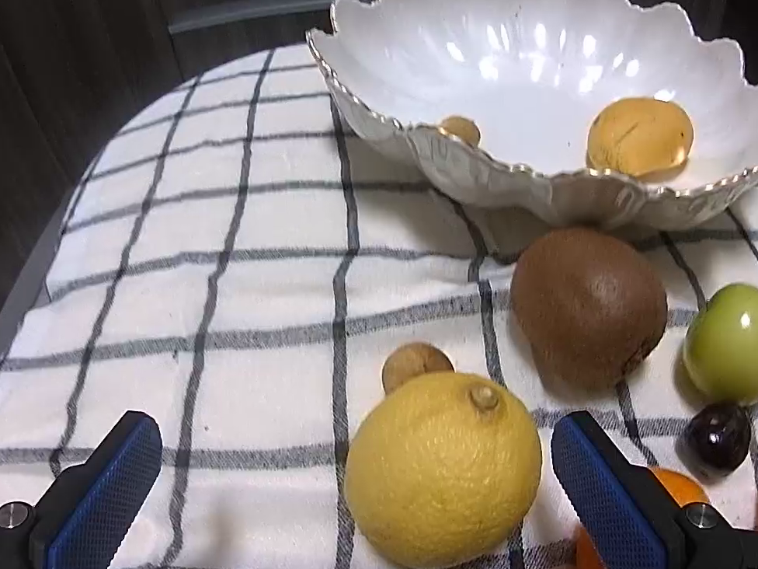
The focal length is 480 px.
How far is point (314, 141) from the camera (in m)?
0.293
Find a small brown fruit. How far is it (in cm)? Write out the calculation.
Position in the image: (411, 360)
Edges: (381, 374), (442, 352)
Apparent span = √((442 - 381)² + (374 - 352)²) = 65 px
Actual span ≈ 2.3 cm
Distance from the camera = focal length × actual span / apparent span = 480 × 2.3 / 65 = 17.0 cm
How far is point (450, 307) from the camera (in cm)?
19.1
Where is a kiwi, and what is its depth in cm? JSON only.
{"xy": [588, 300], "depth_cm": 14.5}
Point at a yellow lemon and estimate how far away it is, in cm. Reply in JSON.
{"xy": [446, 465], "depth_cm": 10.1}
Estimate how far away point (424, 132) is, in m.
0.173
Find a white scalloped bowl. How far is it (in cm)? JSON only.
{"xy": [523, 54], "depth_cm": 33.1}
